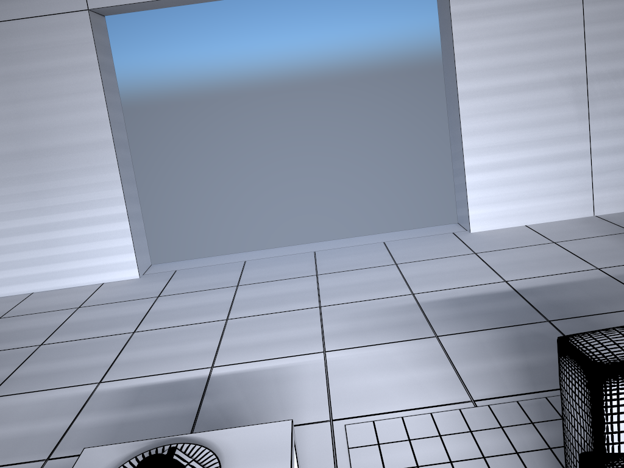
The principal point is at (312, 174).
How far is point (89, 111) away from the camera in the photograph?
434 centimetres

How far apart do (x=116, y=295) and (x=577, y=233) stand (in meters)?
3.63

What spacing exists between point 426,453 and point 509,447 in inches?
11.8

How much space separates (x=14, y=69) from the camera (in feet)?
14.0

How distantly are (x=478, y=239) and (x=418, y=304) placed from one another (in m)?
1.32

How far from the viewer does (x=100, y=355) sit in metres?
3.18

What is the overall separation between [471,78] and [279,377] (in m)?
2.87

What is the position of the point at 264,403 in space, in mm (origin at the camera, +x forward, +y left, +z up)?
(2459, 216, -1048)

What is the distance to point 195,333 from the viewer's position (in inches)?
130

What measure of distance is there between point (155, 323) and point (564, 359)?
2.68 meters

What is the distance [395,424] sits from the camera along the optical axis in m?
2.18

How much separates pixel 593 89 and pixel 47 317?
182 inches

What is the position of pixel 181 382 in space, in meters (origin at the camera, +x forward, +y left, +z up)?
(2.74, 0.67, -1.06)

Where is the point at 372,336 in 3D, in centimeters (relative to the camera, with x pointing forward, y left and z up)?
(296, -33, -89)

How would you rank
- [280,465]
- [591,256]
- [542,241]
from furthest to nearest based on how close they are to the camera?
[542,241] > [591,256] > [280,465]

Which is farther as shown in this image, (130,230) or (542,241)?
(130,230)

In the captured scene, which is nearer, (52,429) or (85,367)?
(52,429)

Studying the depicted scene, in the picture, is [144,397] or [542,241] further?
[542,241]

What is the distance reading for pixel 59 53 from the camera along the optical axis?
14.0 ft

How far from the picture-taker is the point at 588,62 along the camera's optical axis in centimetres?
438

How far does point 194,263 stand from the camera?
4.78 metres

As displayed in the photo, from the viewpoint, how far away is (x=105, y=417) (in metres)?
2.52

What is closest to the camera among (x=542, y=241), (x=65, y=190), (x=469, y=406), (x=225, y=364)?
(x=469, y=406)
